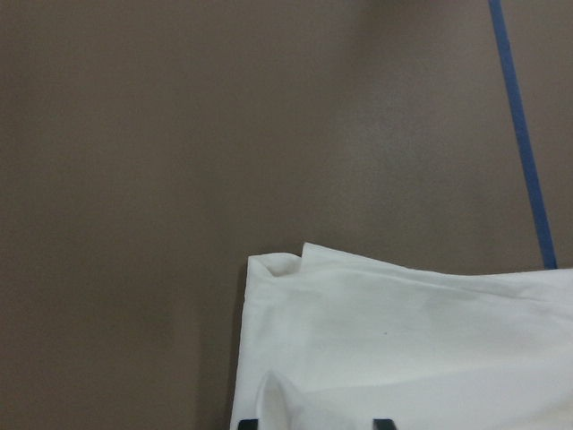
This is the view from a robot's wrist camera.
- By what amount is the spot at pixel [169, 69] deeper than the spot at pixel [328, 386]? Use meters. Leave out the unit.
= 0.04
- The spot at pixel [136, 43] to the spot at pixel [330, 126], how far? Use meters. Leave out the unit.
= 0.14
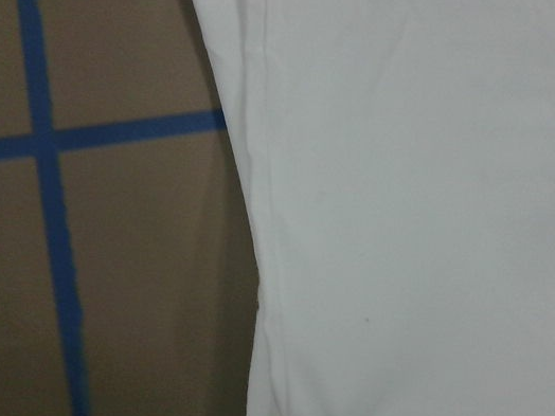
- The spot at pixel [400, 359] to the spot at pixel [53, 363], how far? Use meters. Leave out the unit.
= 0.15
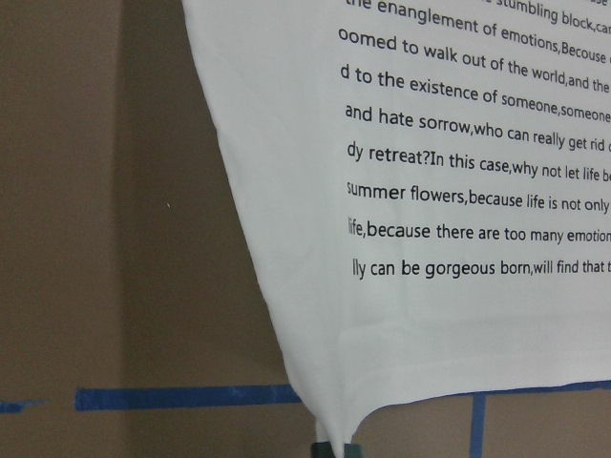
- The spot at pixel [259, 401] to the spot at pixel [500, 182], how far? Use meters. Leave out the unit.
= 0.18
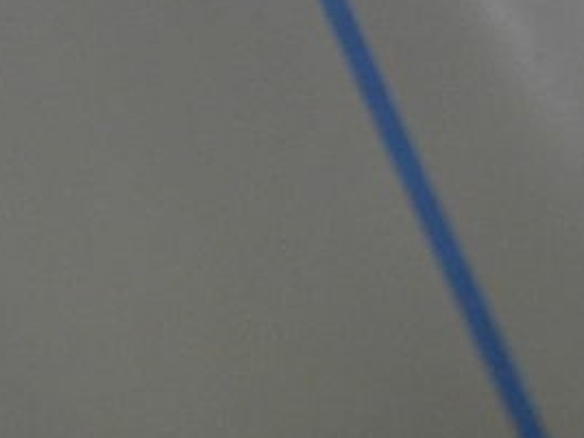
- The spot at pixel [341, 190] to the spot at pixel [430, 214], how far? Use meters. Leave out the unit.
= 0.03
